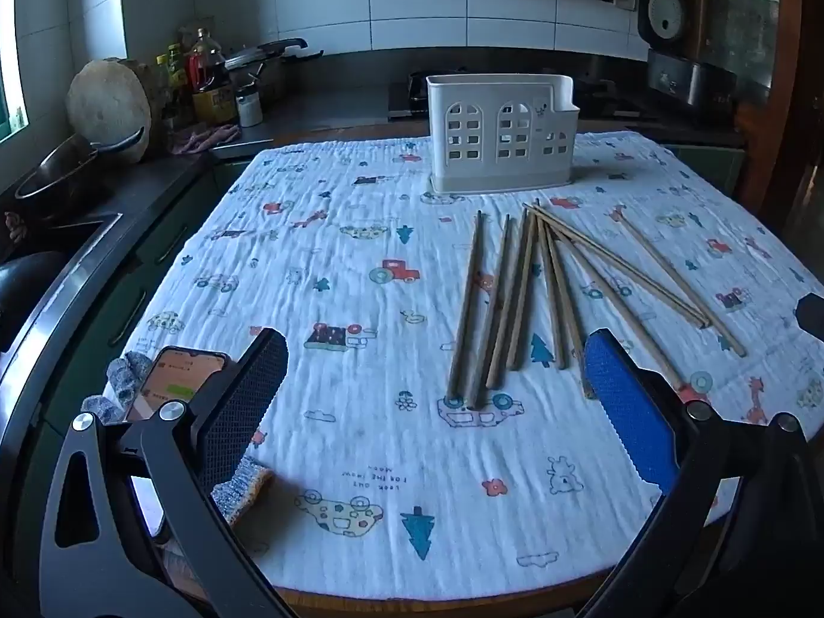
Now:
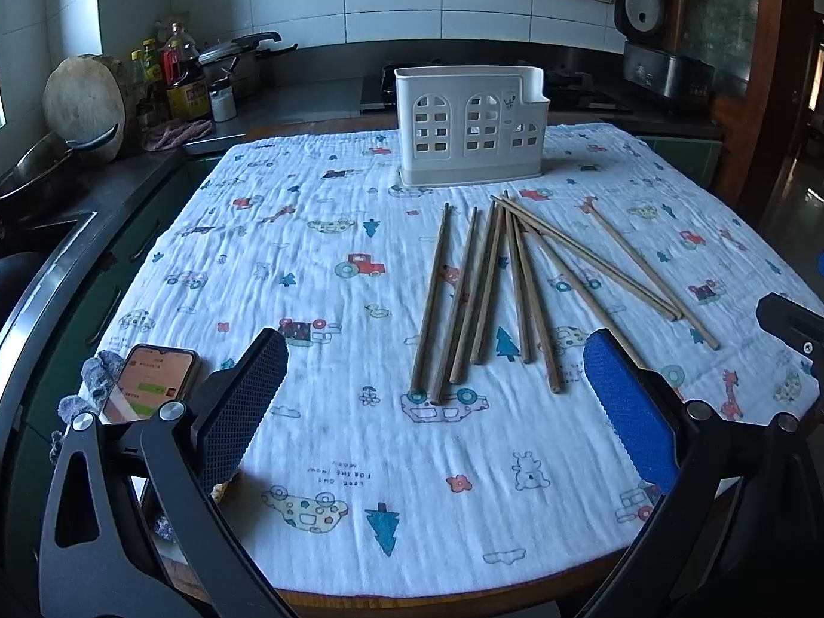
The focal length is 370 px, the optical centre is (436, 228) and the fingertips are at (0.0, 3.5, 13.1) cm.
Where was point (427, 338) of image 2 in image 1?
[463, 344]
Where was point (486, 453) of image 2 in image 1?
[521, 457]
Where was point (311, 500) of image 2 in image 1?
[345, 504]
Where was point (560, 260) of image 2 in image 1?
[592, 268]
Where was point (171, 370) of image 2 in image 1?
[201, 372]
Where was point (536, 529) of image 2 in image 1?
[569, 532]
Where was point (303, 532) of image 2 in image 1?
[337, 536]
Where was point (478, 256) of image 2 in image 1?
[512, 263]
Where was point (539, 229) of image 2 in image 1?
[571, 237]
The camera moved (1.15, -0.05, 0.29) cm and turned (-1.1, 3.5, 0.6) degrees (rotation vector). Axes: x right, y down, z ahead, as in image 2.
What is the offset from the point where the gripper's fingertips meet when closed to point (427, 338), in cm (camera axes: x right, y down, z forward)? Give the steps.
Match in image 1: (463, 344)
Lens distortion: too large to triangulate
Depth ≈ 26.3 cm
Right of the camera ≈ -0.7 cm
Down from the camera ≈ 8.0 cm
Offset = (right, down, depth) - fingertips = (-0.7, 8.0, 26.3) - (0.0, 3.5, 13.1) = (-0.7, 4.5, 13.2) cm
Between the fingers? no
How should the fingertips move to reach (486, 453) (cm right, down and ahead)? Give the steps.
Match in image 1: (521, 457)
Lens distortion: too large to triangulate
Depth ≈ 18.9 cm
Right of the camera ≈ 3.0 cm
Down from the camera ≈ 13.4 cm
Offset = (right, down, depth) - fingertips = (3.0, 13.4, 18.9) - (0.0, 3.5, 13.1) = (3.0, 9.9, 5.8) cm
Between the fingers? no
